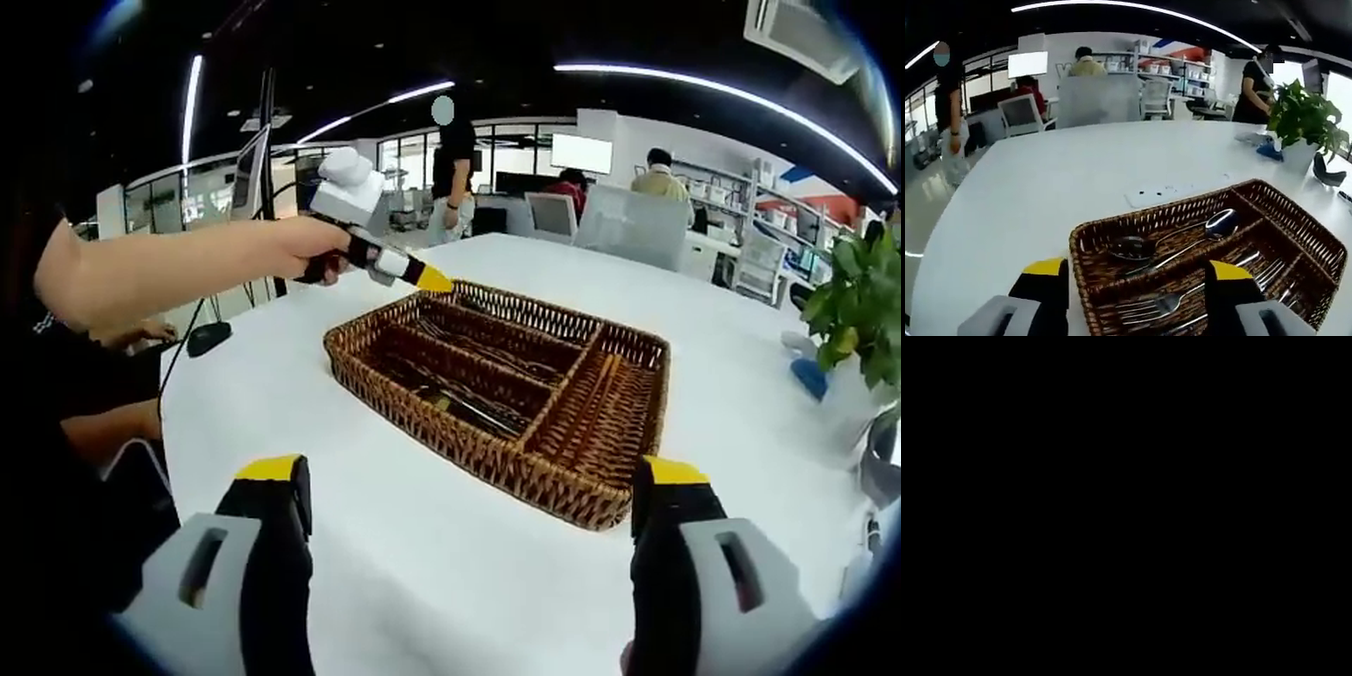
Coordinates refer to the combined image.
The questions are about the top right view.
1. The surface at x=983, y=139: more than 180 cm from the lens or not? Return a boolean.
True
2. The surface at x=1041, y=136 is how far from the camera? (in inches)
27.5 in
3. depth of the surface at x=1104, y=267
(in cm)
19.4 cm
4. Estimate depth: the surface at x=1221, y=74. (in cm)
455.0 cm
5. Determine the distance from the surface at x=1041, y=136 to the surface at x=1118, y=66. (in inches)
153.4 in
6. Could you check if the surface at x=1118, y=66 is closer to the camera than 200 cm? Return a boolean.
False
